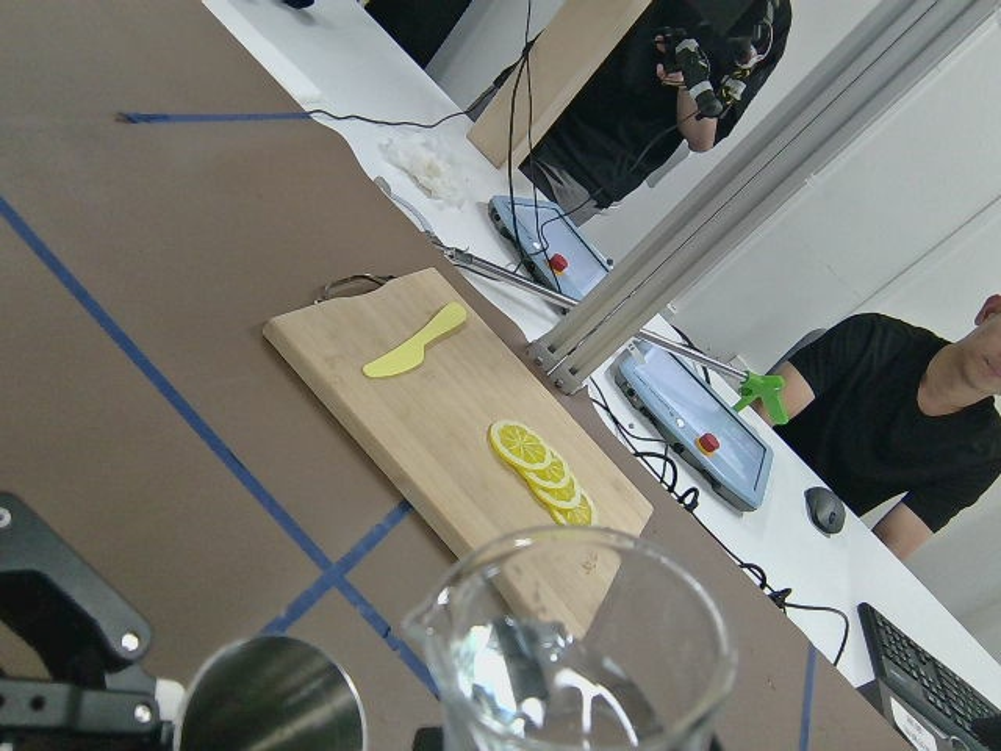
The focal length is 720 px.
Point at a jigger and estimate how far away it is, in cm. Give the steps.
Location: (274, 700)
Endpoints: (188, 693), (357, 693)
Size in the image = 357 - 188 = 169 px
Actual size ≈ 4.3 cm
Depth = focal length * actual size / size in the image = 720 * 4.3 / 169 = 18.3 cm
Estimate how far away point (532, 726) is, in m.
0.13
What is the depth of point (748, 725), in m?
0.62
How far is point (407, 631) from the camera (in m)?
0.46
